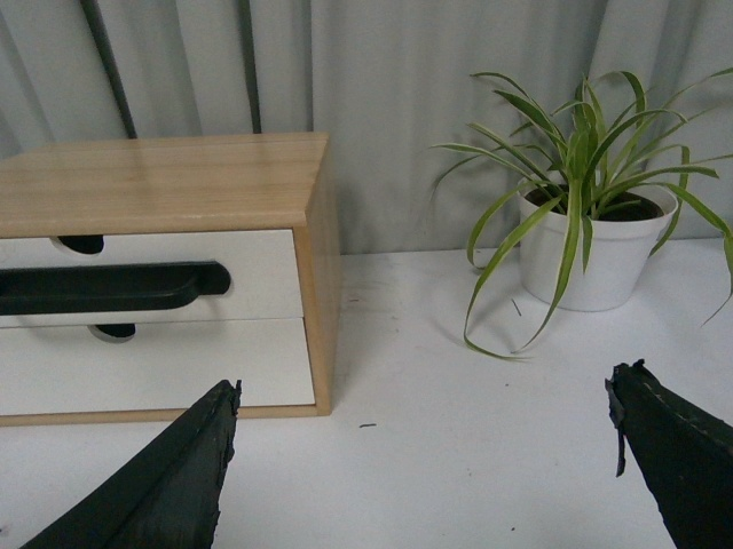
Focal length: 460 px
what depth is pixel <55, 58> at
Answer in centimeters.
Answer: 54.4
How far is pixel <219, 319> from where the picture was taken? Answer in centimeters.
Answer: 37.3
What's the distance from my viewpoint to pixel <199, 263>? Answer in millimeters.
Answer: 343
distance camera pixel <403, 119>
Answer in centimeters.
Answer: 60.8
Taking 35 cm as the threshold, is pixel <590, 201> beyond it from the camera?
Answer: Yes
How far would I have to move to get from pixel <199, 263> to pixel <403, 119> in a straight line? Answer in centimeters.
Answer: 37.6
